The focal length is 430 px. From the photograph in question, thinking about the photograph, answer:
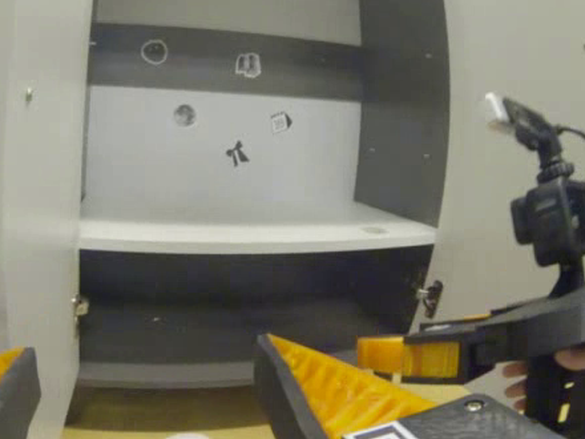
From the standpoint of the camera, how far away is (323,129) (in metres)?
0.751

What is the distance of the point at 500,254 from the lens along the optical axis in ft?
1.568

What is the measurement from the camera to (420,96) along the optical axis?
62.3 cm

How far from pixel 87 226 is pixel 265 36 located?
0.485 meters

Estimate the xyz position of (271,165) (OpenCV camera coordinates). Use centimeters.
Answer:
(-3.5, -10.5, 73.6)

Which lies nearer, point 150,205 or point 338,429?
point 338,429

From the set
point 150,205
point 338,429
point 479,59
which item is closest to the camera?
point 338,429

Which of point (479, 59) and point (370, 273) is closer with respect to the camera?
point (479, 59)

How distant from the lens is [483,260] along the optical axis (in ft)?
1.638

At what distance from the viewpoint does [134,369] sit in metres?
0.486

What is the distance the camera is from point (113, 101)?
626mm

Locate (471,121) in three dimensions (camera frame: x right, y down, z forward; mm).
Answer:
(248, -128, 525)

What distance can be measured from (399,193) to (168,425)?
513 millimetres

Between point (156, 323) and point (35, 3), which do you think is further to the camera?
point (156, 323)

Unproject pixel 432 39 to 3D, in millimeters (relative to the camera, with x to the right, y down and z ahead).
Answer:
(237, -288, 581)

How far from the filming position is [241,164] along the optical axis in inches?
28.30

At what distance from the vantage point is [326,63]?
0.725m

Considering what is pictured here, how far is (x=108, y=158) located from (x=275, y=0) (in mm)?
442

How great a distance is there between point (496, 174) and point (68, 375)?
53.5 centimetres

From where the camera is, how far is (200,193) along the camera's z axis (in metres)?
0.709

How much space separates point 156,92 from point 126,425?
588mm

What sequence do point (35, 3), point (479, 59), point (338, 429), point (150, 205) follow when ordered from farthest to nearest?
point (150, 205)
point (479, 59)
point (35, 3)
point (338, 429)

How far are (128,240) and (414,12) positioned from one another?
585 millimetres
